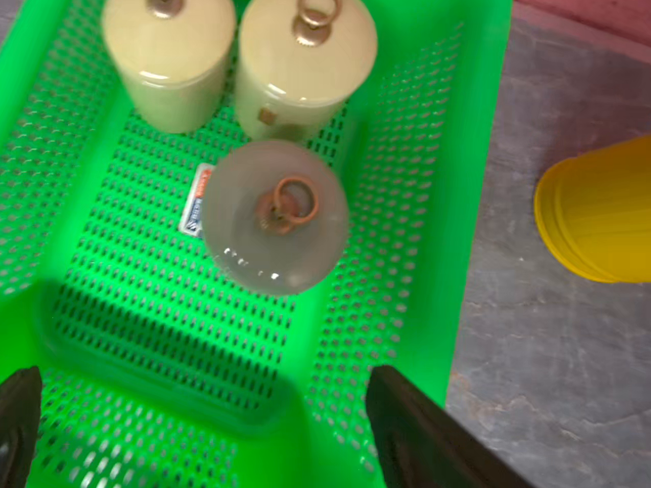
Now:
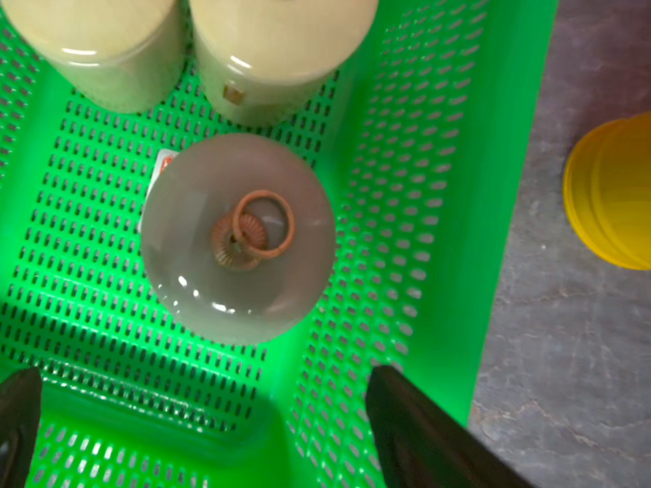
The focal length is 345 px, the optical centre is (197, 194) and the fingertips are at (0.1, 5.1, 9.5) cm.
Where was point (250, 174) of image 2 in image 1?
[285, 166]
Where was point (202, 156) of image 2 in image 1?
[247, 154]
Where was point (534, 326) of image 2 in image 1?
[518, 327]
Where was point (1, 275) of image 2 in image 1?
[61, 260]
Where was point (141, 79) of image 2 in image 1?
[191, 105]
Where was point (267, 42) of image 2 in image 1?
[295, 76]
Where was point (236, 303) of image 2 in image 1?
[275, 263]
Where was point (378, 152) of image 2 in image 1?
[377, 178]
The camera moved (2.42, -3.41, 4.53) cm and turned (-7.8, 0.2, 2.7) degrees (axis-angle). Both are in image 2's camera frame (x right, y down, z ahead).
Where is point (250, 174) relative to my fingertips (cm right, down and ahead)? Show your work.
In image 1: (285, 166)
Lens distortion: small
Corrected for the turn = (285, 166) rotated by (7.8, -0.2, -2.7) degrees = (283, 114)
Parallax in y = 114 - 174 = -60 px
Pixels from centre = 114 - 194 = -80 px
Depth = (focal length × move down - pixels from centre × move ahead) / parallax = (345 × (-3.41) - (-80) × 4.53) / (-60) = (-1176.45 - (-362.4)) / (-60) = -814.05 / (-60) = 13.6 cm
Right of the camera = (x - centre x) × depth / focal length = (250 - 197) × 13.6 / 345 = 2.1 cm
Down from the camera = (y - centre y) × depth / focal length = (174 - 194) × 13.6 / 345 = -0.8 cm
From the fingertips = (right, down, depth) - fingertips = (2.1, -0.8, 13.6) - (0.1, 5.1, 9.5) = (2.0, -5.9, 4.1) cm
If I closed now, would that point be between the fingertips? no
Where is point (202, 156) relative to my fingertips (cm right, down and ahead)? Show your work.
In image 1: (247, 154)
Lens distortion: small
Corrected for the turn = (247, 154) rotated by (7.8, -0.2, -2.7) degrees = (244, 103)
Parallax in y = 103 - 156 = -53 px
Pixels from centre = 103 - 194 = -91 px
Depth = (focal length × move down - pixels from centre × move ahead) / parallax = (345 × (-3.41) - (-91) × 4.53) / (-53) = (-1176.45 - (-412.23)) / (-53) = -764.22 / (-53) = 14.4 cm
Right of the camera = (x - centre x) × depth / focal length = (202 - 197) × 14.4 / 345 = 0.2 cm
Down from the camera = (y - centre y) × depth / focal length = (156 - 194) × 14.4 / 345 = -1.6 cm
From the fingertips = (right, down, depth) - fingertips = (0.2, -1.6, 14.4) - (0.1, 5.1, 9.5) = (0.1, -6.7, 4.9) cm
If I closed now, would that point be between the fingertips? no
